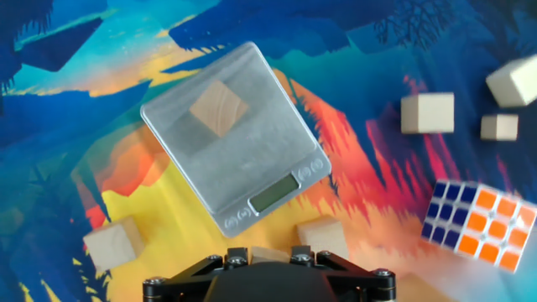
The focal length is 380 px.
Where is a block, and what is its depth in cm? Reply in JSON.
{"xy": [480, 218], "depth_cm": 28.7}
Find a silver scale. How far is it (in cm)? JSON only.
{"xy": [224, 121], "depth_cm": 26.6}
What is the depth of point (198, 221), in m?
0.31
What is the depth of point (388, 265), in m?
0.34
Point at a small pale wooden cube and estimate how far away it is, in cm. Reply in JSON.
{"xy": [321, 234], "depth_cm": 29.9}
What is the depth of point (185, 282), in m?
0.13
